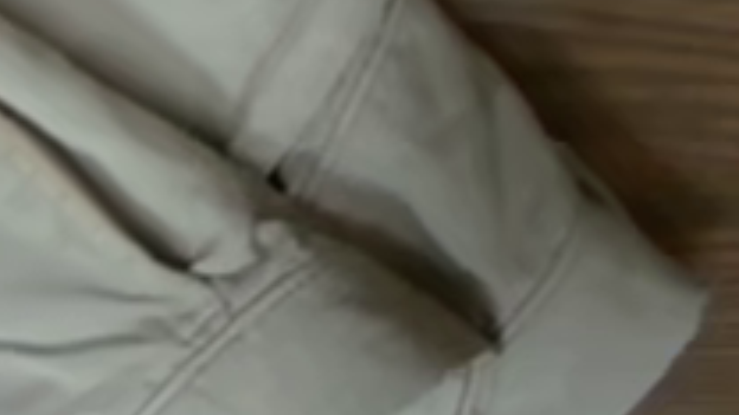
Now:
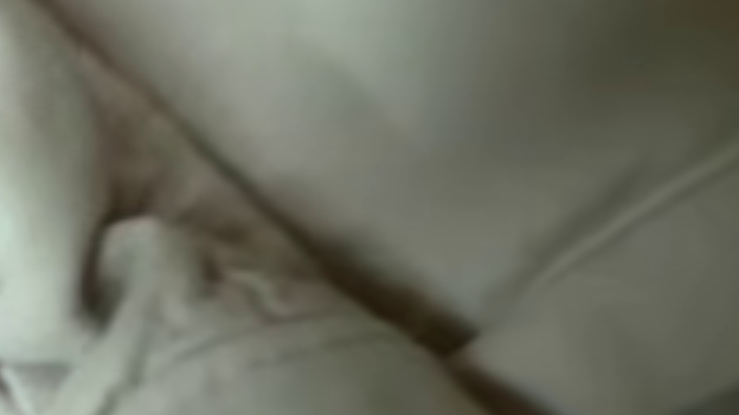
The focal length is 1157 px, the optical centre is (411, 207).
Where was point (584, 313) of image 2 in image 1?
[118, 14]
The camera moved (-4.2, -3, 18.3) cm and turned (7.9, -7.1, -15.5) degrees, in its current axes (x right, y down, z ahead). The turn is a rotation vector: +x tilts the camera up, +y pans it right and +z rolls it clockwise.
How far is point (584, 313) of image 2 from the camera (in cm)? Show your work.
Same point in image 1: (118, 14)
Lens distortion: small
With the camera's turn undone = (118, 14) rotated by (-7.9, 7.1, 15.5) degrees = (307, 126)
Shift in x = 307 - 584 = -277 px
Pixels from centre = 307 - 411 = -104 px
Depth = (focal length * move right - pixels from centre * move ahead) / shift = (1157 * (-4.2) - (-104) * 18.3) / (-277) = (-4859.4 - (-1903.2)) / (-277) = -2956.2 / (-277) = 10.7 cm
